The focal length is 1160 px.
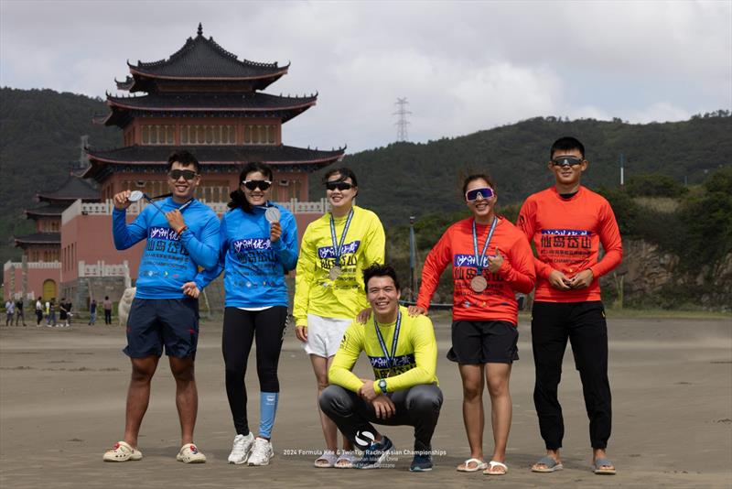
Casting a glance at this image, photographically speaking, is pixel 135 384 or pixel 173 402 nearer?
pixel 135 384

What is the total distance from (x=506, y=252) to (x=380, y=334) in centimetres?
91

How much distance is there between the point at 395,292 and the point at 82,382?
9.35 m

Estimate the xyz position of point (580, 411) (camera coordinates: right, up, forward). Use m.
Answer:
(2.04, -1.58, 11.05)

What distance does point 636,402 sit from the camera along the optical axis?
40.0ft

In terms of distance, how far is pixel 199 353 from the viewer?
22750 millimetres

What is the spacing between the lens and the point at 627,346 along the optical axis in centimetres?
2553

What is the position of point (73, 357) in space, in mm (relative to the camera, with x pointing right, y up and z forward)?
(-5337, -2063, 21266)

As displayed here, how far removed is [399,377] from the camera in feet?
22.5

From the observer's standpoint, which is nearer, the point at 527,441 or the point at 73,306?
the point at 527,441

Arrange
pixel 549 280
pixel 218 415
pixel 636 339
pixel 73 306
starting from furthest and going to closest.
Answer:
pixel 73 306
pixel 636 339
pixel 218 415
pixel 549 280

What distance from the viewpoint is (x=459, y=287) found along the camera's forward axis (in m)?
7.07

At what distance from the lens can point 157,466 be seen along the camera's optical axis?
7094 mm

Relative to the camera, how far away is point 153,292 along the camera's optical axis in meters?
7.46

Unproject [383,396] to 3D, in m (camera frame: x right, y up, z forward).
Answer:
(0.11, -0.90, 6.89)

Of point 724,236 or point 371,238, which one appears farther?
point 724,236

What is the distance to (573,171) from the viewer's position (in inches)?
283

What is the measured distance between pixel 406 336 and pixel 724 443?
2.93 m

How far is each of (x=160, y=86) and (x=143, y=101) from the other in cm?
126

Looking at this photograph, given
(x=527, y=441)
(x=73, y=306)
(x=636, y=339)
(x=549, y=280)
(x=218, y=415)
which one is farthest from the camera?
(x=73, y=306)

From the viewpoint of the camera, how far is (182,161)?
7688 mm

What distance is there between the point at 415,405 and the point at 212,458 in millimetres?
1553

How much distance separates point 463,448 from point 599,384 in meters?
1.46
